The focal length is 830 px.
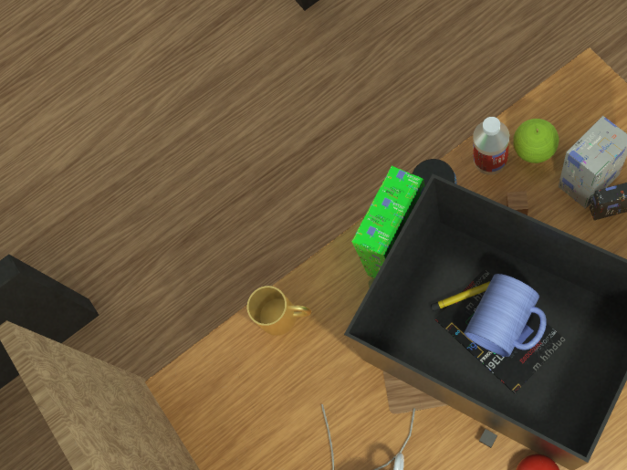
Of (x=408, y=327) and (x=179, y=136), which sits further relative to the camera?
(x=179, y=136)

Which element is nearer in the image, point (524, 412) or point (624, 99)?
point (524, 412)

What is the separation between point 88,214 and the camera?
2640 mm

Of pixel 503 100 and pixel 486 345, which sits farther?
pixel 503 100

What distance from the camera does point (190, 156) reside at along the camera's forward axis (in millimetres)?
2638

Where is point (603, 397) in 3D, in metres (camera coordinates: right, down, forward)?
(0.488, 0.273, 1.380)

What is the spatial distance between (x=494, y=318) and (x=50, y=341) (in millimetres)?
705

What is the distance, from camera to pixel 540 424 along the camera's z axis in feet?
4.571

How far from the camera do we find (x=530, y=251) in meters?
1.422

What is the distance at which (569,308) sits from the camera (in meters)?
1.446

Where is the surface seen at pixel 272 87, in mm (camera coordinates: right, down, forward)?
(-132, -475, 2663)

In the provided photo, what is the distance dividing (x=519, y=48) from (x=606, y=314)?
4.344 feet

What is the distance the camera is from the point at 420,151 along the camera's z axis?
2493 mm

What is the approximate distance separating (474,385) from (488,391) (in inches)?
1.04

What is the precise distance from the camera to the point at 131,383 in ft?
4.810

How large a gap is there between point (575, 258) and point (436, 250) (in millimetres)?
274

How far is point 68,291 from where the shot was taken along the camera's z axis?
93.95 inches
